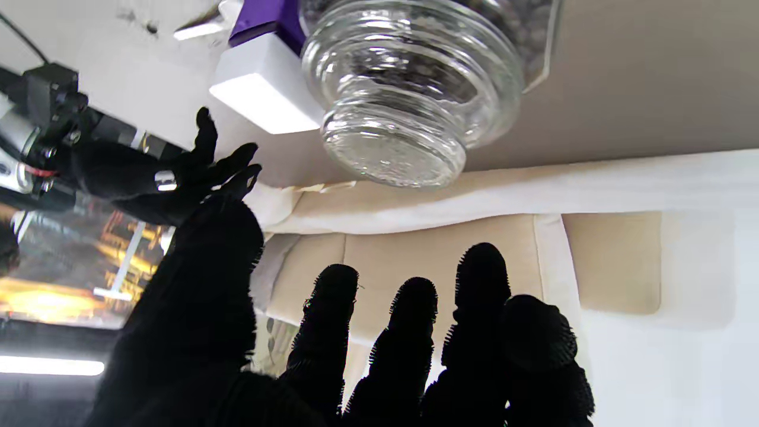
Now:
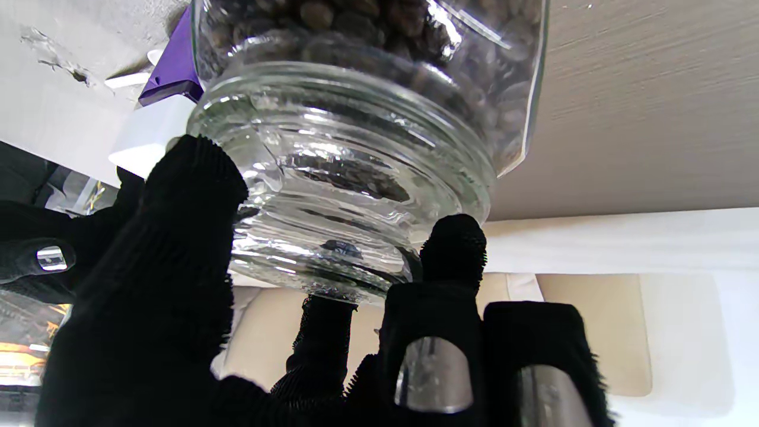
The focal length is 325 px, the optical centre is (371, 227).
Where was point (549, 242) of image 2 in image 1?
[576, 184]
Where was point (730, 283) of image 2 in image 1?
[745, 217]
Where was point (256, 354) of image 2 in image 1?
[300, 290]
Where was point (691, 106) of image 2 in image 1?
[717, 43]
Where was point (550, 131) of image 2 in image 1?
[583, 72]
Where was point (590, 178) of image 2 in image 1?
[620, 120]
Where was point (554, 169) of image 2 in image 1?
[586, 111]
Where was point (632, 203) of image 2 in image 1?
[661, 146]
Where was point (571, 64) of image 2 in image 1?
[605, 3]
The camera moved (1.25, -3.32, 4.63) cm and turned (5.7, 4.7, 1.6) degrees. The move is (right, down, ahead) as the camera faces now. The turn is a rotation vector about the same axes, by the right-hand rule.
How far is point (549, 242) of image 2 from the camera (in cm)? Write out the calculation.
Same point in image 1: (576, 184)
Lens distortion: small
Corrected for the turn = (576, 184) rotated by (-5.7, -4.7, -1.6) degrees = (538, 213)
Shift in y = 213 - 242 = -29 px
Pixels from centre = 213 - 227 = -14 px
Depth = (focal length * move down - pixels from centre * move ahead) / shift = (325 * (-3.32) - (-14) * 4.63) / (-29) = (-1079 - (-64.82)) / (-29) = -1014.18 / (-29) = 35.0 cm
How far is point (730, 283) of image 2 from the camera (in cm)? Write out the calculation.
Same point in image 1: (745, 217)
Lens distortion: too large to triangulate
Depth ≈ 25.7 cm
